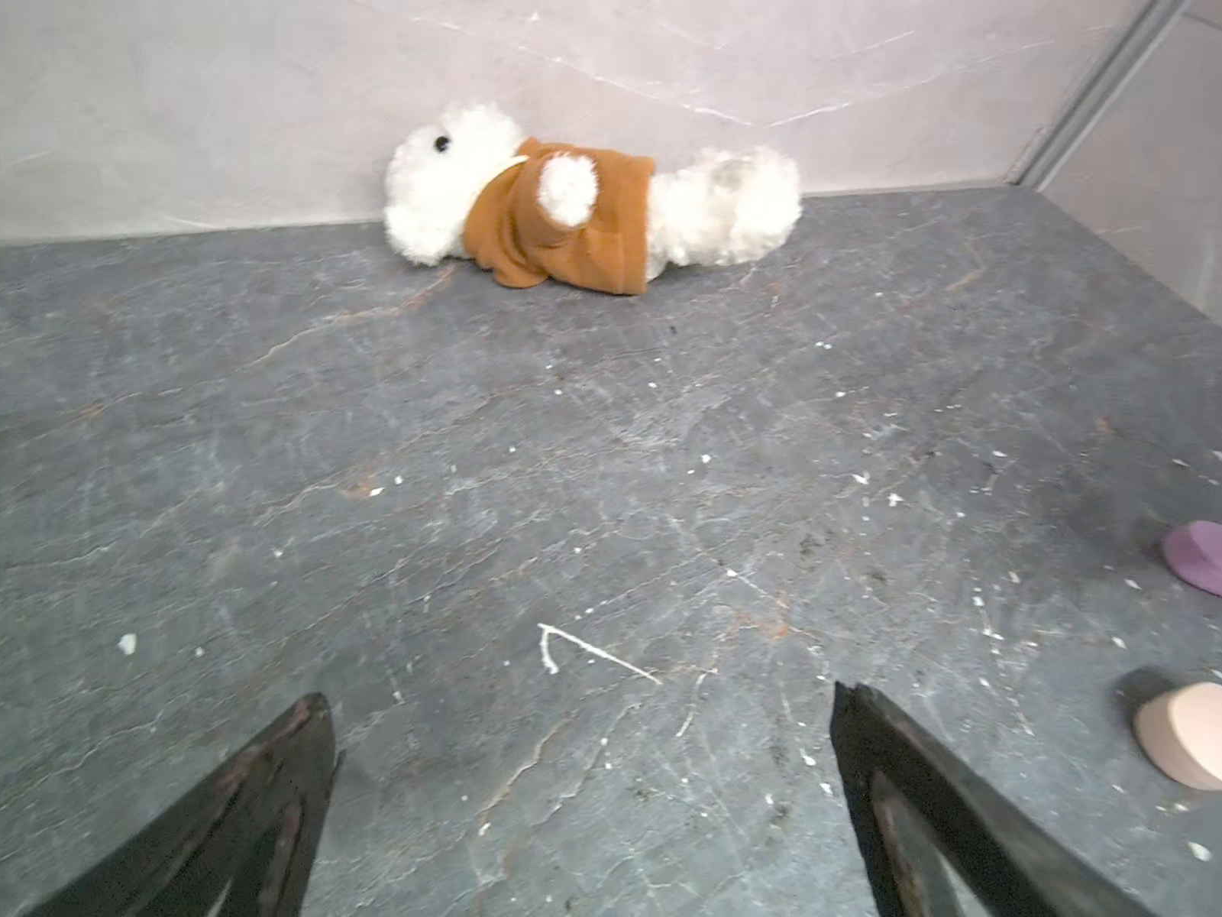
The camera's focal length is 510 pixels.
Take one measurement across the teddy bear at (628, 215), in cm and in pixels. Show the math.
Actual span ≈ 29.8 cm
Edge pixels: (386, 177), (785, 241)
Span in pixels = √((785 − 386)² + (241 − 177)²) = 404 px
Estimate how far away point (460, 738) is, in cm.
24.5
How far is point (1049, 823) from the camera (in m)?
0.253
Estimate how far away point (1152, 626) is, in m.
0.323
